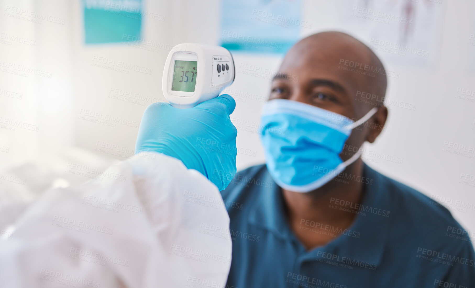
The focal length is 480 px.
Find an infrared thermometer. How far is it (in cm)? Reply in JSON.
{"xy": [196, 73], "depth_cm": 50.9}
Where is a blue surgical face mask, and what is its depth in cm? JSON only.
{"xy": [305, 144], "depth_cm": 70.1}
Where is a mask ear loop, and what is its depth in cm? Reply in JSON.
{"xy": [354, 126], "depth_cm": 71.2}
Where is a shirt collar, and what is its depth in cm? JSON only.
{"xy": [342, 244], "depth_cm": 69.9}
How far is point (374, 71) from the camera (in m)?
0.71
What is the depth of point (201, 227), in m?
0.42
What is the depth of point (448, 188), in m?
0.99
